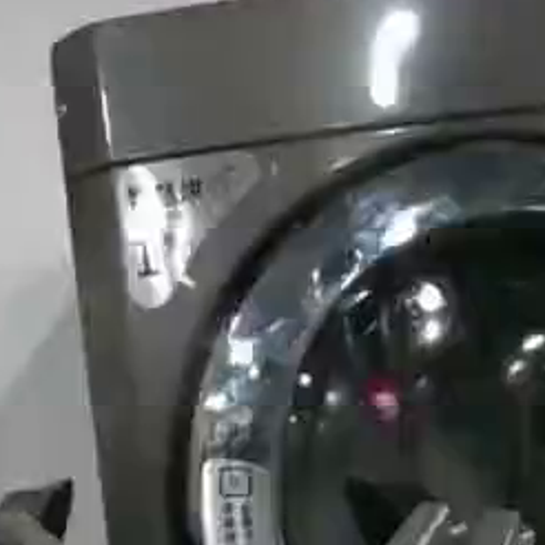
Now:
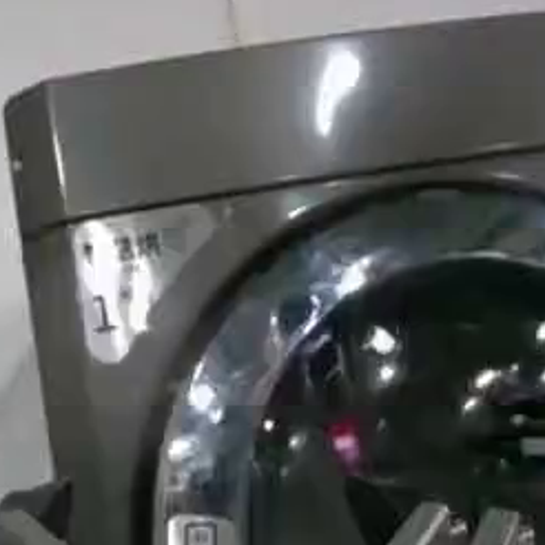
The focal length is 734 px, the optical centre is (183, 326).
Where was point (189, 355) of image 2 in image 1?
[227, 306]
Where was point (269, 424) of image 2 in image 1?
[305, 378]
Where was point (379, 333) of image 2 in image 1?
[424, 288]
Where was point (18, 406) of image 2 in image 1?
[60, 357]
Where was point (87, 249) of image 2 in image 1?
[131, 194]
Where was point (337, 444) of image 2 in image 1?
[377, 401]
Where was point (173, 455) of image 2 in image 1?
[210, 407]
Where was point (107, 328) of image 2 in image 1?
[149, 273]
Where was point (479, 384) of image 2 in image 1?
[527, 346]
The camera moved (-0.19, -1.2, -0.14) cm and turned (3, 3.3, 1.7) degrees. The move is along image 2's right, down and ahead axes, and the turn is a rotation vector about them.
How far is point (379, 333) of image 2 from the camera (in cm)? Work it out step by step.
Same point in image 1: (424, 288)
Lens distortion: small
Without the rotation = (424, 288) rotated by (-3, -3.3, -1.7) degrees = (377, 320)
Disparity in y = 320 - 333 = -13 px
Pixels from centre = 320 - 326 = -6 px
Depth = (focal length * move down - pixels from centre * move ahead) / disparity = (734 * (-1.2) - (-6) * (-0.14)) / (-13) = (-880.8 - 0.84) / (-13) = -881.64 / (-13) = 67.8 cm
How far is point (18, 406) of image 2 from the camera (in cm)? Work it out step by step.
Same point in image 1: (60, 357)
Lens distortion: small
Without the rotation = (60, 357) rotated by (-3, -3.3, -1.7) degrees = (17, 401)
Disparity in y = 401 - 406 = -5 px, too small to triangulate
Estimated depth: about 140.0 cm
